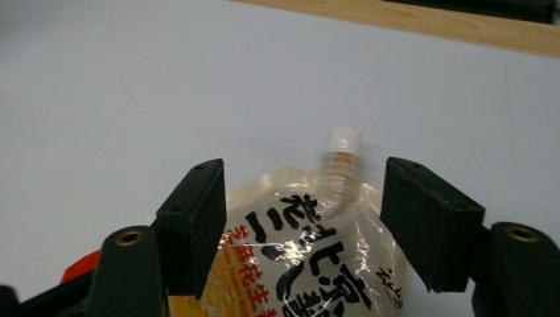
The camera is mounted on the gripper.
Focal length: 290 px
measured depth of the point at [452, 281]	0.072 m
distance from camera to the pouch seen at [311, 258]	0.120 m
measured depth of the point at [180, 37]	0.252 m
